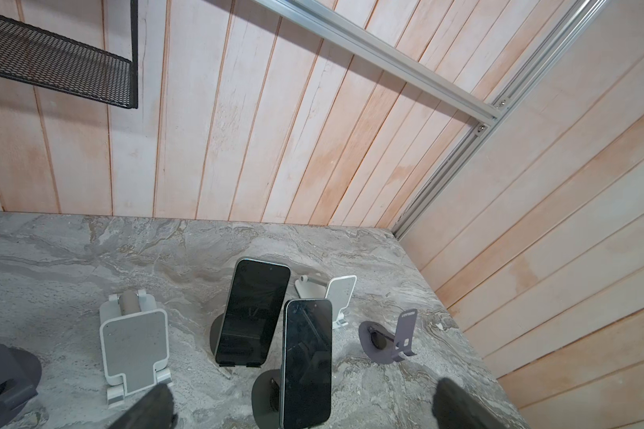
Relative to the gripper, the white stand at pixel (133, 319) is on the left.
Laterally, the dark round phone stand at pixel (267, 381) lies away from the gripper tips by 4.9 cm to the left.
In the gripper's forward direction, the gap from the tips to the dark round phone stand at pixel (267, 381) measures 20.5 cm.
The grey stand at pixel (398, 349) lies ahead of the gripper tips, along the gripper axis, by 28.5 cm.
In this image, the grey stand at pixel (398, 349) sits on the gripper's right.
